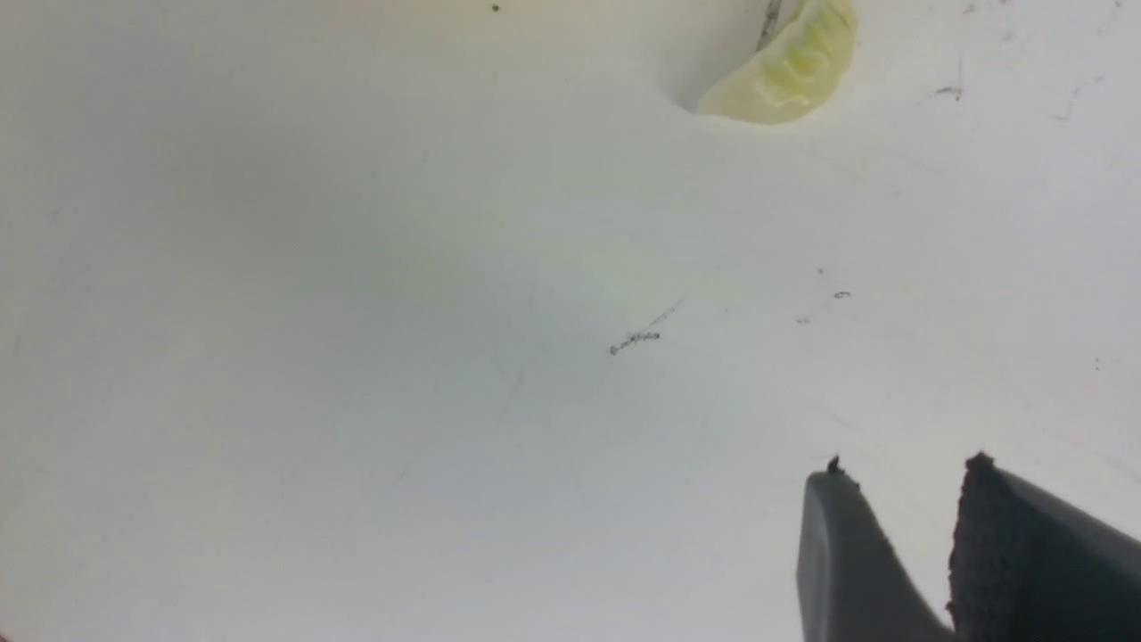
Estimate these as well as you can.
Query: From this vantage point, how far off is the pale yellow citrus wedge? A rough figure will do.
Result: roughly 24 cm
